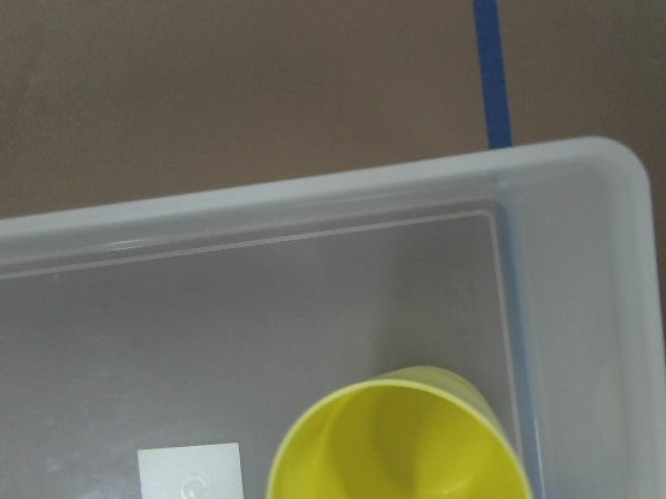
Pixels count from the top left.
What's the depth to point 440,245? (Unit: centimetres) Digits only. 24.0
Distance from point 162,247 to point 480,82? (Unit: centimetres) Digits only. 15.4
Along the camera's optical axis, how much farther is point 480,82 than point 378,177? (Unit: centimetres) Digits only. 9.1
